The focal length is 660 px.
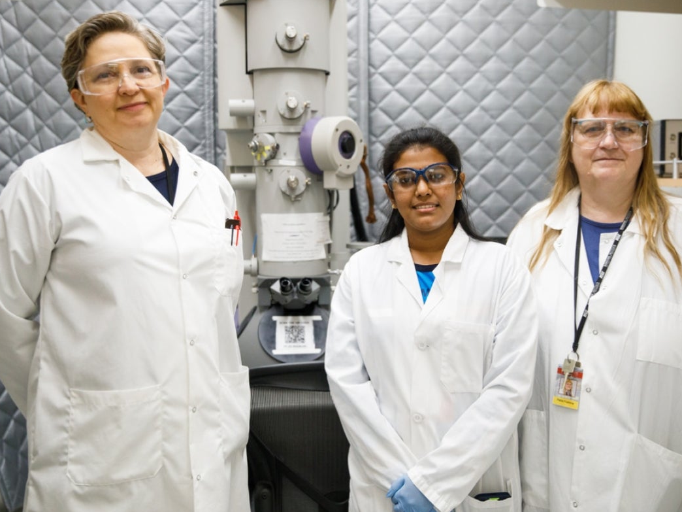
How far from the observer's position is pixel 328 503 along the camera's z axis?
1.66 meters

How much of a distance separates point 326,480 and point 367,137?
4.94ft

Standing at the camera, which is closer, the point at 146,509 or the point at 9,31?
the point at 146,509

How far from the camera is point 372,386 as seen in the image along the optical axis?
137 cm

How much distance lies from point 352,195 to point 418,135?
3.31 ft

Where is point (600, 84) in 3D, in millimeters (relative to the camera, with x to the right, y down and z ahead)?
(570, -376, 1446)

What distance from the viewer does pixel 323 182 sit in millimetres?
1993

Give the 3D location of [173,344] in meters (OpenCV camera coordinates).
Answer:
(-0.32, 0.17, 1.26)

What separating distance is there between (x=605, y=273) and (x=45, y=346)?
1.14 meters

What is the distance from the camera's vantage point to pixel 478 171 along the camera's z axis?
9.21ft

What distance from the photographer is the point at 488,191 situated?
2.82 metres

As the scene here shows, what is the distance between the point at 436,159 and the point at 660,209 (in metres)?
0.50

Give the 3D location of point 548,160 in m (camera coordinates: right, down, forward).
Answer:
(0.89, -0.41, 2.83)

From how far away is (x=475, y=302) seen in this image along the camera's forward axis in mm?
1342

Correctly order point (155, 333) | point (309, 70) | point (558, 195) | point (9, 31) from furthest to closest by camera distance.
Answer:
1. point (9, 31)
2. point (309, 70)
3. point (558, 195)
4. point (155, 333)

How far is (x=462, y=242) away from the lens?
1407 millimetres

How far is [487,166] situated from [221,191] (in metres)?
1.62

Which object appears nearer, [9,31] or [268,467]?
[268,467]

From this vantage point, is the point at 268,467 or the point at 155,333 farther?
the point at 268,467

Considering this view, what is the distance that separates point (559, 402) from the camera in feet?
4.50

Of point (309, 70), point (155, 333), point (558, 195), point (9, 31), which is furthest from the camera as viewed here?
point (9, 31)

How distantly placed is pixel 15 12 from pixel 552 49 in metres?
2.11

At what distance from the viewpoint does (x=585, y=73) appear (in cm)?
280
